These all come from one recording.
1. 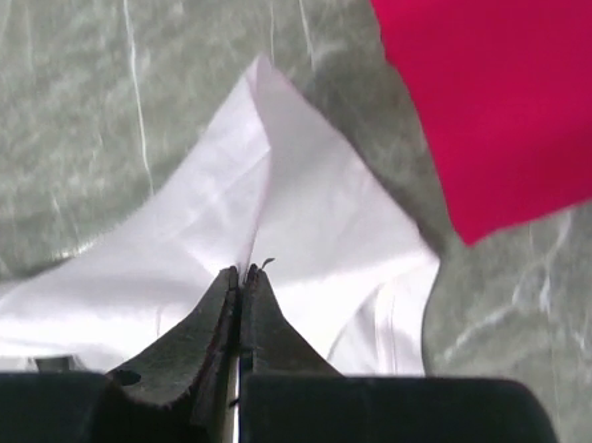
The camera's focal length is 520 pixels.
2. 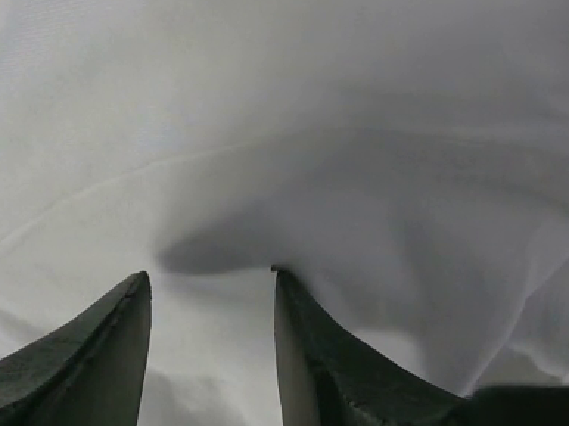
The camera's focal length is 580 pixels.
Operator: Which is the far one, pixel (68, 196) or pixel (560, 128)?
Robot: pixel (68, 196)
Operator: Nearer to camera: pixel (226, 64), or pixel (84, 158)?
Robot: pixel (226, 64)
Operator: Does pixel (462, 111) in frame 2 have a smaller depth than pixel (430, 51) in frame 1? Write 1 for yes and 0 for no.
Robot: 1
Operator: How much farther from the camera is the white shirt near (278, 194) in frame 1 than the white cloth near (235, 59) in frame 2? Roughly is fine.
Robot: 18 centimeters
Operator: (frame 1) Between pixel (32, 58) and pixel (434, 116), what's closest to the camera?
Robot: pixel (434, 116)
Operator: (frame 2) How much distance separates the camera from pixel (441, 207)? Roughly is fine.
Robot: roughly 12 centimeters
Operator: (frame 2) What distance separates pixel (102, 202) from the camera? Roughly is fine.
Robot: roughly 15 centimeters
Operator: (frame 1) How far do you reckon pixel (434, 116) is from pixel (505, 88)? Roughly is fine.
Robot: roughly 4 centimeters
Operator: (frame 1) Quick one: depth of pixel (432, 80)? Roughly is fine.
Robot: roughly 29 centimeters
